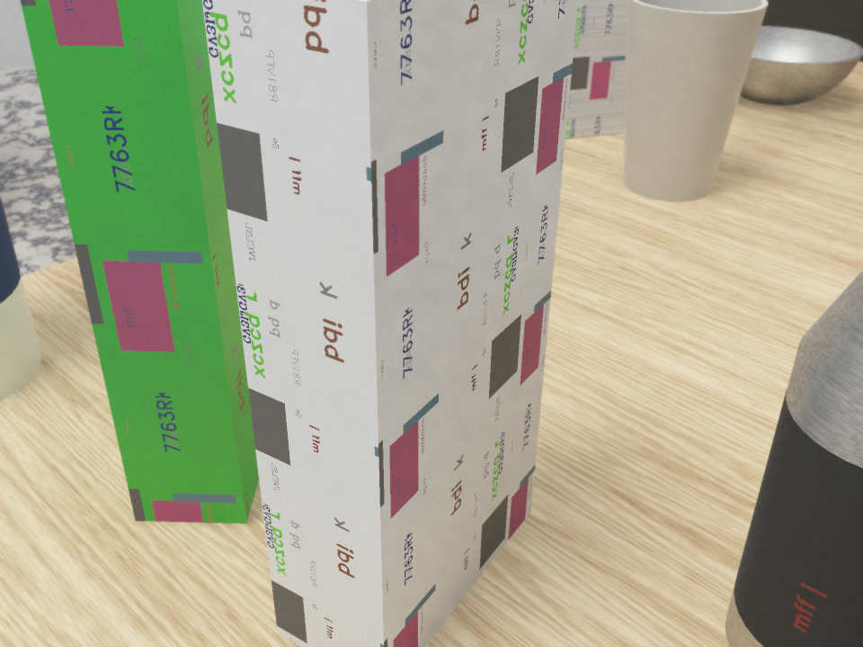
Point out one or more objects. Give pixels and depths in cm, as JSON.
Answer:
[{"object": "bowl", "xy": [797, 76], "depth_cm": 67.1}]

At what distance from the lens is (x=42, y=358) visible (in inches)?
15.50

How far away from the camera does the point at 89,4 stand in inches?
8.56

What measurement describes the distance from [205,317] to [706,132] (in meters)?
0.361

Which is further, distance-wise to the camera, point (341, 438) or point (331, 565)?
point (331, 565)

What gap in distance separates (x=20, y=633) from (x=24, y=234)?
7.129 ft

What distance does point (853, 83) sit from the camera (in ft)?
2.525

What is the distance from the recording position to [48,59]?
22.5 centimetres

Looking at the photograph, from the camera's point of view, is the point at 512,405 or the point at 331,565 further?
the point at 512,405

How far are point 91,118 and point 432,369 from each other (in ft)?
0.366

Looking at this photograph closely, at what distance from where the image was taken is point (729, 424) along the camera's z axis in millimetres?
358

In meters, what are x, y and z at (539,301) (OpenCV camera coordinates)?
(0.032, -0.006, 0.261)

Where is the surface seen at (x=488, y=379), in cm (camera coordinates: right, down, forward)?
(1.6, 1.5, 24.6)

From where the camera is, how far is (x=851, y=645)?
230 millimetres

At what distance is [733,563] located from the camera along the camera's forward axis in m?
0.294

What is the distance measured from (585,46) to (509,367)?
1.361 ft

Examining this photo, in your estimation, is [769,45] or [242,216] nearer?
[242,216]

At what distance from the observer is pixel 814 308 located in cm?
43.8
